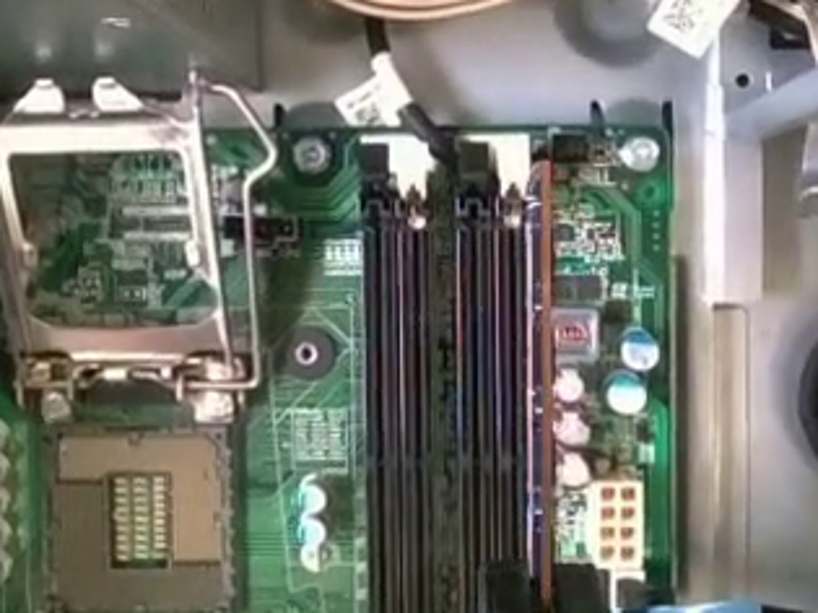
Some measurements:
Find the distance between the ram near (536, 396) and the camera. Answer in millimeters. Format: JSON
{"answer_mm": 219}
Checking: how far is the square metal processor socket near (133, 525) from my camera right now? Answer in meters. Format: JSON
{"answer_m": 0.227}
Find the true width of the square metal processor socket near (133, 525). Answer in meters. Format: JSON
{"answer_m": 0.039}
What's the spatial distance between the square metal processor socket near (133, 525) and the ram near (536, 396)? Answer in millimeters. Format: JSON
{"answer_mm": 94}
